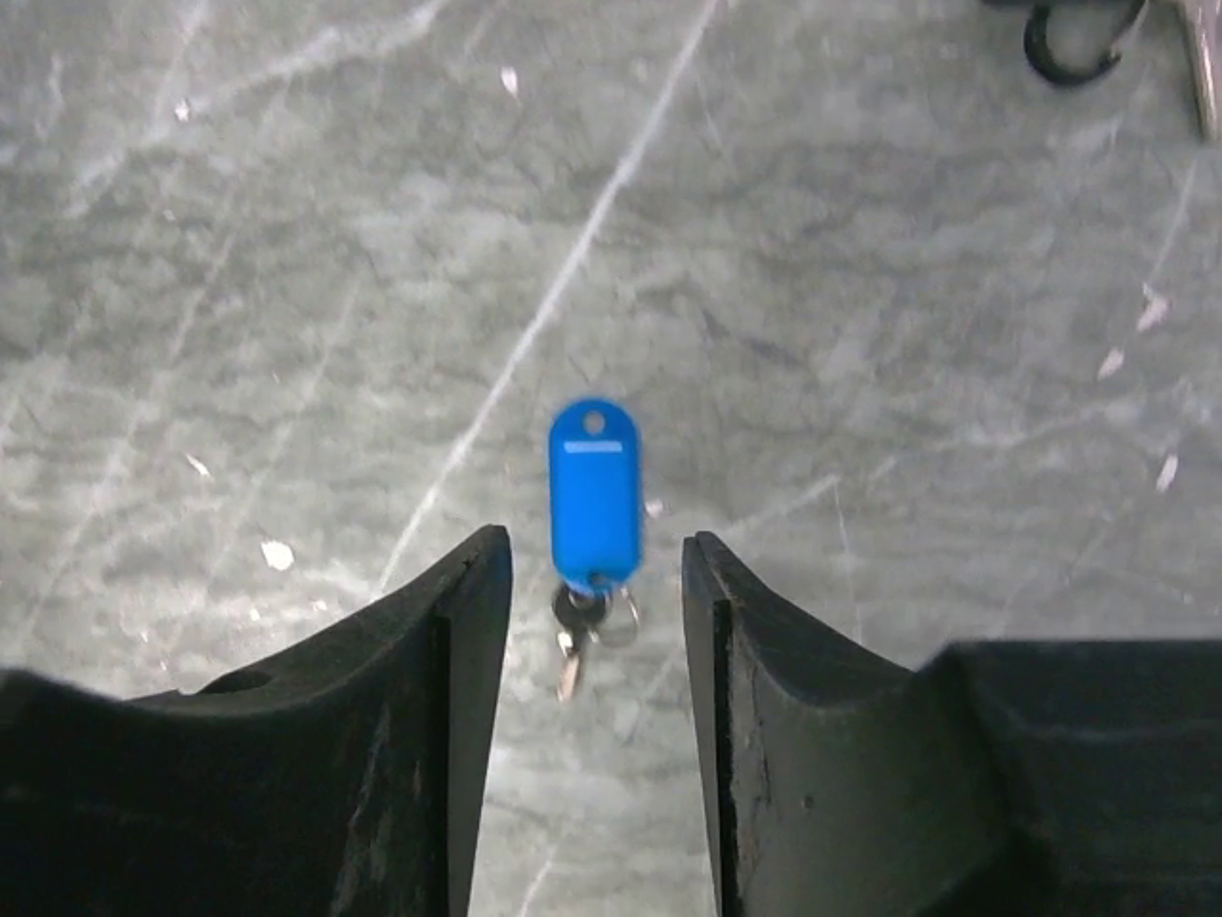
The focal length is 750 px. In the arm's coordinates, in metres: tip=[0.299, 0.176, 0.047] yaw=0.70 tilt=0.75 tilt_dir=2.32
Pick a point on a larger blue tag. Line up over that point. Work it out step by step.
Larger blue tag: at (592, 440)
Spot straight below the gripper: (619, 502)
Gap right in the picture ≈ -0.007 m
Gap up in the picture ≈ 0.015 m
Picture right, in the arm's axes = (cos(yaw), sin(yaw)) = (cos(0.70), sin(0.70)) = (0.765, 0.644)
Picture up, in the arm's axes = (-sin(yaw), cos(yaw)) = (-0.644, 0.765)
Move = gap right * picture right + gap up * picture up = -0.007 * (0.765, 0.644) + 0.015 * (-0.644, 0.765) = (-0.015, 0.007) m
Goal = tip + move = (0.299, 0.176) + (-0.015, 0.007) = (0.284, 0.183) m
Length of the move = sqrt((-0.015)^2 + 0.007^2) = 0.017 m
Already lined up (within 0.02 m)? 0.017 < 0.02, so yes
